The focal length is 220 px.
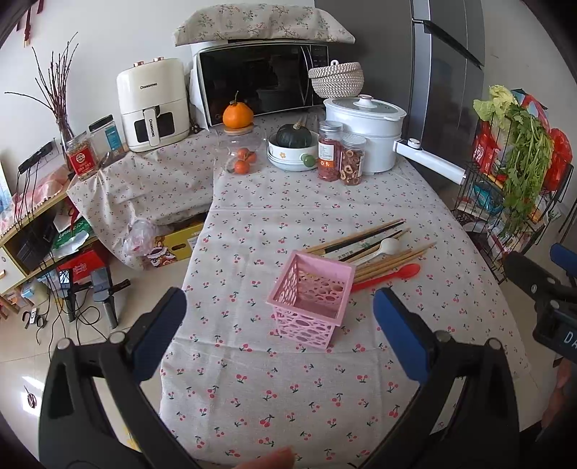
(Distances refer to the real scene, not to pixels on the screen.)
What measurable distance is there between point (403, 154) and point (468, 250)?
0.291 metres

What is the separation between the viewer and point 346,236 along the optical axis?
40.5 cm

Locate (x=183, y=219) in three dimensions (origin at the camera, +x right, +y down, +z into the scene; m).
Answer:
(-0.337, -0.026, 0.738)

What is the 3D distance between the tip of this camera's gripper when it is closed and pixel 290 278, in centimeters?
12.5

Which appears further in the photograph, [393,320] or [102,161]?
[102,161]

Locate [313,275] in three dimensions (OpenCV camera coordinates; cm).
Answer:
(4.3, 6.0, 26.7)

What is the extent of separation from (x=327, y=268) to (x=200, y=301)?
0.670 ft

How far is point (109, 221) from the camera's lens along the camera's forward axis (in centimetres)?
61.2

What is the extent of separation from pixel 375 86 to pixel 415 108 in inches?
7.71

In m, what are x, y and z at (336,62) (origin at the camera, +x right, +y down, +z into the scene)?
(0.181, -0.514, 0.538)

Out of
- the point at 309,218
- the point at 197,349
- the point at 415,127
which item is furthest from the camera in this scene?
the point at 415,127

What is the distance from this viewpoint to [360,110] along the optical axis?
0.450 metres

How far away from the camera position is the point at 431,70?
44.4 centimetres

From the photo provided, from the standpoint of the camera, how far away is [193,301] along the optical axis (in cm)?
32.1

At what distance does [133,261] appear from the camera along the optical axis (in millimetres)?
691

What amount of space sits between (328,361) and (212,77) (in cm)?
69.9

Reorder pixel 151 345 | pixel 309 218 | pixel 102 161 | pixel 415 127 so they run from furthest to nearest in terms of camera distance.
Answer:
pixel 415 127, pixel 102 161, pixel 309 218, pixel 151 345

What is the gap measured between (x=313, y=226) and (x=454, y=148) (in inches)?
38.67

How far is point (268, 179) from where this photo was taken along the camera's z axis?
568 mm

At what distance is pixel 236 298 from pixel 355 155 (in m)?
0.398

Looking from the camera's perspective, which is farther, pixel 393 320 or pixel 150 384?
pixel 150 384

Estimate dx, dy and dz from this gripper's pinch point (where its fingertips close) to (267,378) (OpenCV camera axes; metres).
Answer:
(-0.013, 0.152, 0.096)

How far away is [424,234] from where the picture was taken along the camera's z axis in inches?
15.33

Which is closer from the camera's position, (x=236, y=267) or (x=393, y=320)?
(x=393, y=320)

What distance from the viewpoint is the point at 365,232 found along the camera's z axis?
408 millimetres

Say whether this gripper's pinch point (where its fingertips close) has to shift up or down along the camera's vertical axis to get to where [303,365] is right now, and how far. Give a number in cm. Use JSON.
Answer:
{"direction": "down", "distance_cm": 13.9}

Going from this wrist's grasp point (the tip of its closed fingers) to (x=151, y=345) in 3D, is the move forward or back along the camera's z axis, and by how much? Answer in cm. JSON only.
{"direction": "back", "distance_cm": 6.3}
